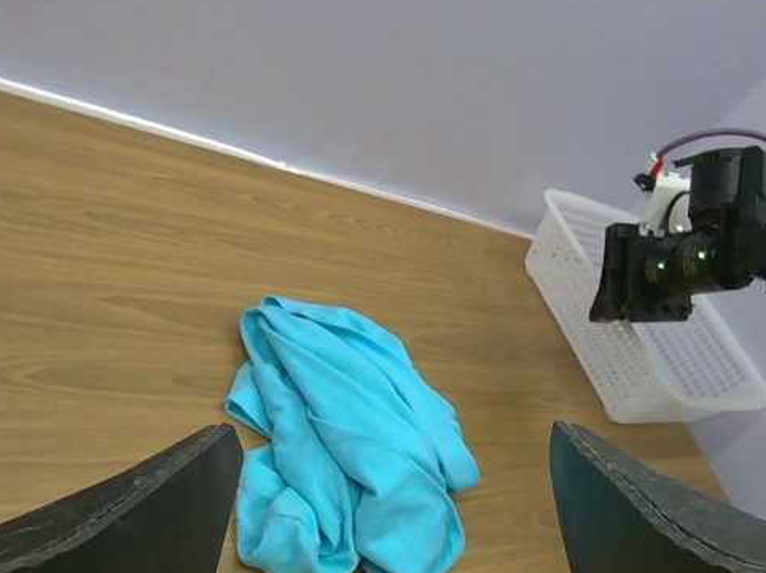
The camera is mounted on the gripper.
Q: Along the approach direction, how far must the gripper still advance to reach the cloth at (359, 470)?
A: 0.137 metres.
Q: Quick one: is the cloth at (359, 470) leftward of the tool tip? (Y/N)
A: Y.
